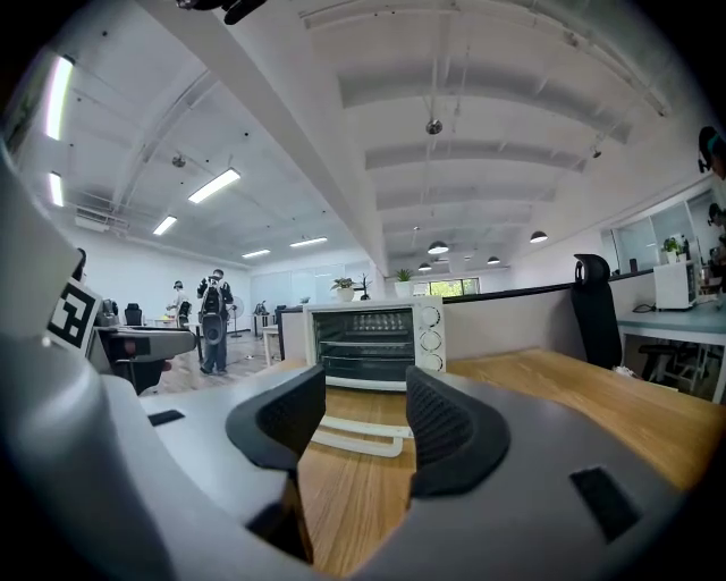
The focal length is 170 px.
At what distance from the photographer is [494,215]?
13.498 ft

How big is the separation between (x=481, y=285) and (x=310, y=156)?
619.3 centimetres

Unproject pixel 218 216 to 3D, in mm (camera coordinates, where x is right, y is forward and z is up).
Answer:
(-3830, 3490, 1838)

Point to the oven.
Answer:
[376,337]

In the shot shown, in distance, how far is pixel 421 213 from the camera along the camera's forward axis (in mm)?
4273

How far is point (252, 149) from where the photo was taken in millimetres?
2037

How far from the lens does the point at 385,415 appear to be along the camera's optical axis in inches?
12.98

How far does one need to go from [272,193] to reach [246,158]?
1.08m

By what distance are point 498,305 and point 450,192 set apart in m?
4.05

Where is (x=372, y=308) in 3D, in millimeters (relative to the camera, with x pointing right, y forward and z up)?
(22, 468, -60)

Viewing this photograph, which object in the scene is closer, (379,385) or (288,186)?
(379,385)

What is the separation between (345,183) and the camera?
1.76 metres

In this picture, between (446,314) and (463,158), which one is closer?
(446,314)

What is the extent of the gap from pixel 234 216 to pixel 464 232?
6.75 m

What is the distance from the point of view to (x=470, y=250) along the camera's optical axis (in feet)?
18.00

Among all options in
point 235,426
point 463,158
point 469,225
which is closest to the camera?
point 235,426

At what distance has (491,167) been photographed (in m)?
2.63

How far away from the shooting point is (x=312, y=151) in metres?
1.05
